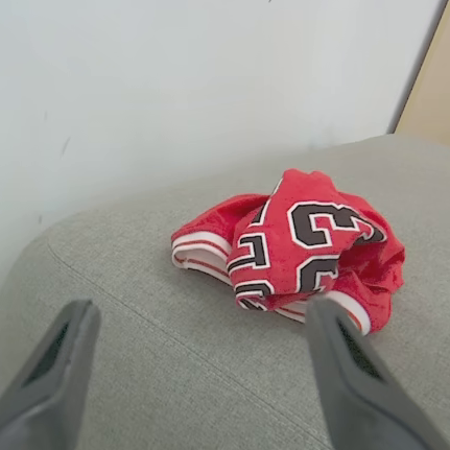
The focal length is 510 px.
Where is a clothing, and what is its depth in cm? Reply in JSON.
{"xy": [292, 244], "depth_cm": 35.2}
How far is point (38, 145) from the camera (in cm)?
59.5
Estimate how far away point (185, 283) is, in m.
0.425
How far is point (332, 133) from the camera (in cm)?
125.5
